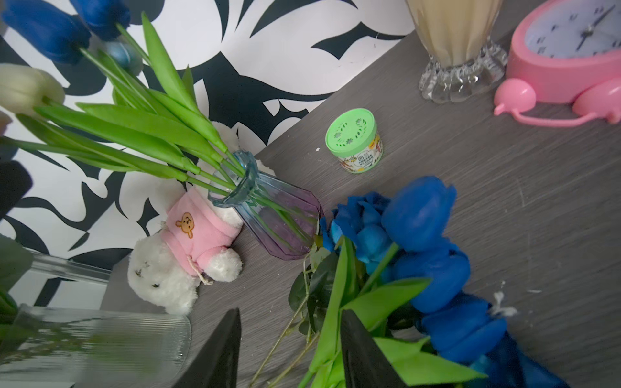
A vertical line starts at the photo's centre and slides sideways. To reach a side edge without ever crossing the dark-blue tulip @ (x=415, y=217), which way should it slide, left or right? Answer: Left.
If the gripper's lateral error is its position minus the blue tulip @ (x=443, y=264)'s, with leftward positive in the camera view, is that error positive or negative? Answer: Positive.
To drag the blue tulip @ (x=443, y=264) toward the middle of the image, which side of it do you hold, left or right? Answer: Left.
